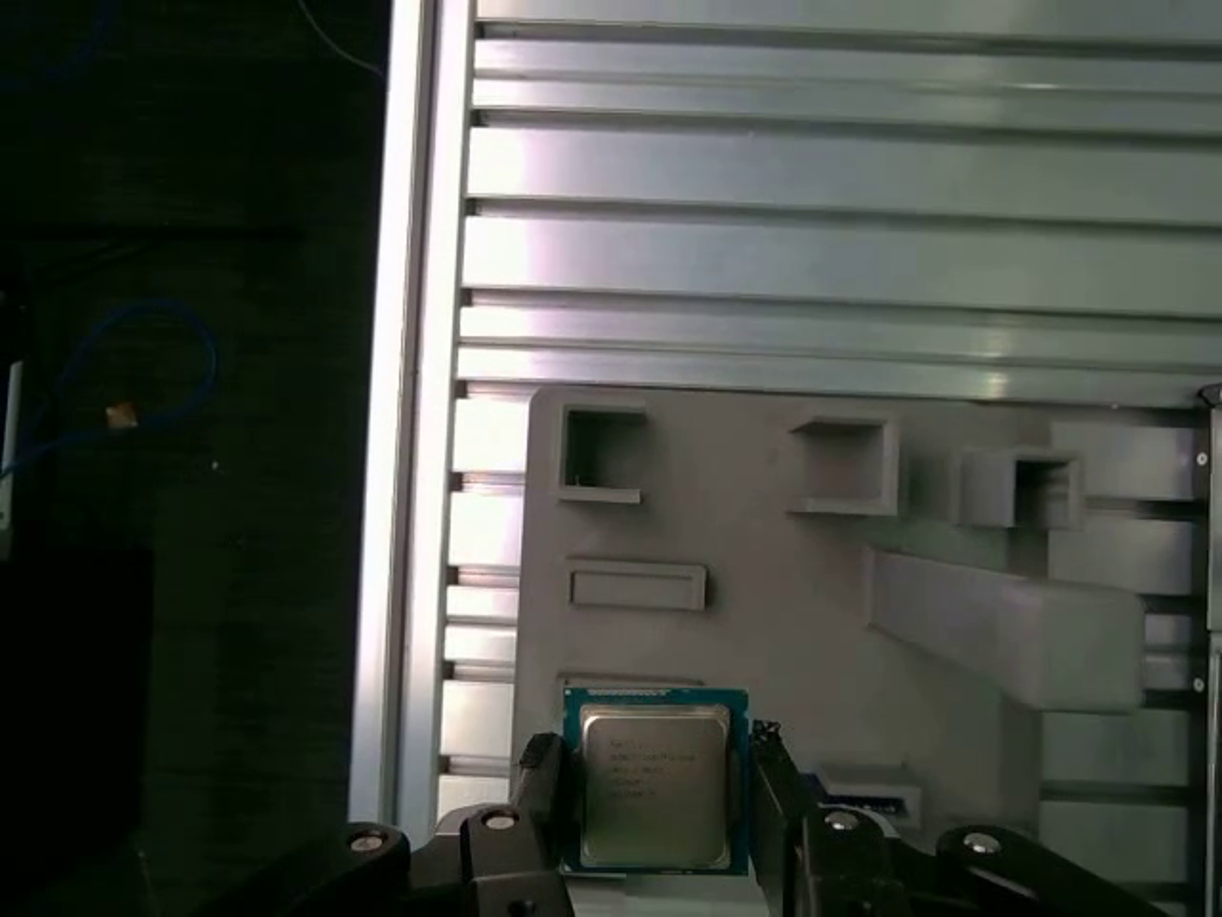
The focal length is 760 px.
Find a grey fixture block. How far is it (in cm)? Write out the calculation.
Position in the image: (1058, 644)
Endpoints: (995, 683), (1013, 576)
Size in the image = sqrt((1013 - 995)**2 + (683 - 576)**2) = 109 px
Physical size ~ 2.7 cm
Depth = focal length * physical size / size in the image = 760 * 2.7 / 109 = 18.8 cm
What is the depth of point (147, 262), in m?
1.207
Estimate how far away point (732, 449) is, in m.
0.313
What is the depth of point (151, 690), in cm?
116.3
